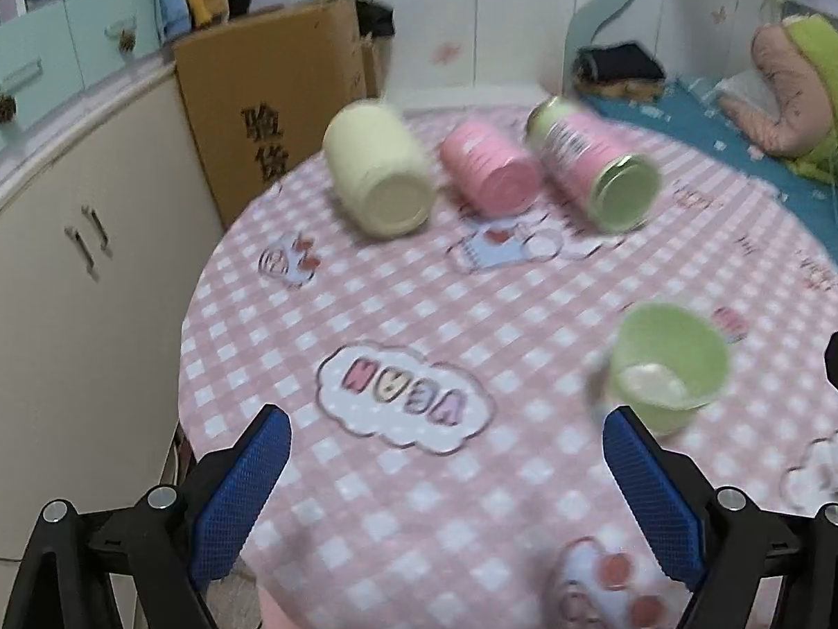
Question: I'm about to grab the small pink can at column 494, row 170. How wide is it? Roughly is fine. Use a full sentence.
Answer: The physical width of the small pink can at column 494, row 170 comes out to 6 centimetres.

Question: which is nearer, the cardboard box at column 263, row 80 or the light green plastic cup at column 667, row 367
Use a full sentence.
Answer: Depth-wise, of the cardboard box at column 263, row 80 and the light green plastic cup at column 667, row 367, the nearer is the light green plastic cup.

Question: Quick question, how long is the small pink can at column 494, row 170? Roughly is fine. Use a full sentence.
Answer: The real-world length of the small pink can at column 494, row 170 comes to approximately 9 centimetres.

